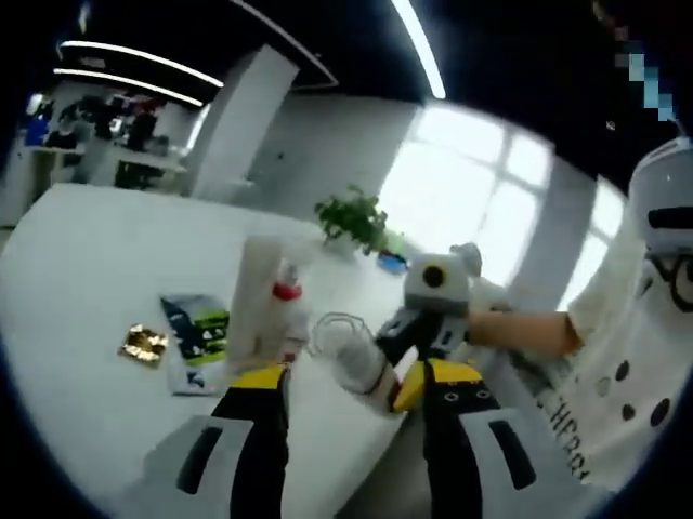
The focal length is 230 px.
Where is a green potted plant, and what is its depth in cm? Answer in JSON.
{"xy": [352, 218], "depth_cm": 103.9}
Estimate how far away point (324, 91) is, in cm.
296.5
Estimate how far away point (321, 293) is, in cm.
61.9
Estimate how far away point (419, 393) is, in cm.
13.9
